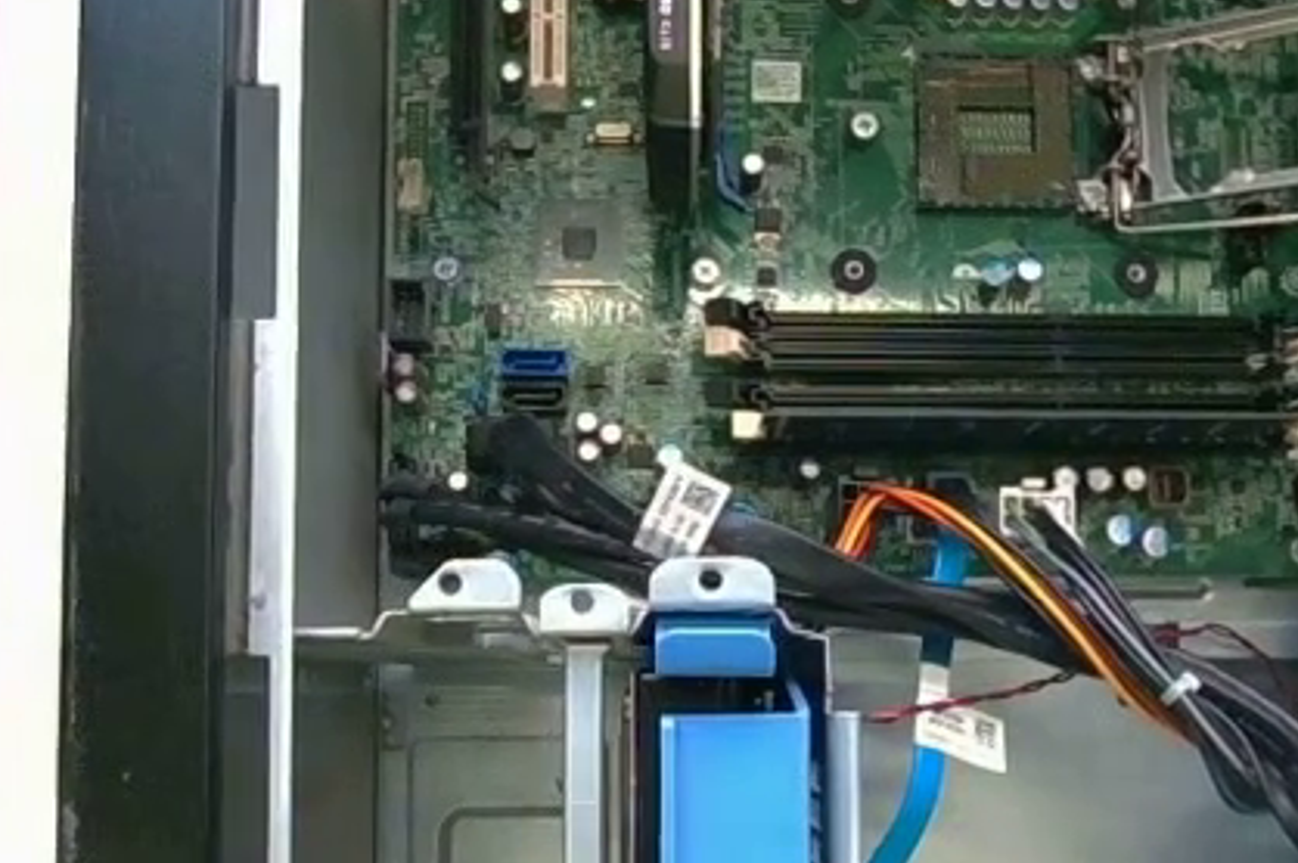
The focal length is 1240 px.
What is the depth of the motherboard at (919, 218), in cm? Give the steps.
True span ≈ 22.9 cm
Edge pixels: (392, 218), (1284, 218)
Span in the image = 1284 - 392 = 892 px
Distance from the camera = focal length × true span / span in the image = 1240 × 22.9 / 892 = 31.8 cm
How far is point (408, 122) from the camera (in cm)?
32.0
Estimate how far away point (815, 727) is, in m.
0.18
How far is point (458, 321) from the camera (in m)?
0.32
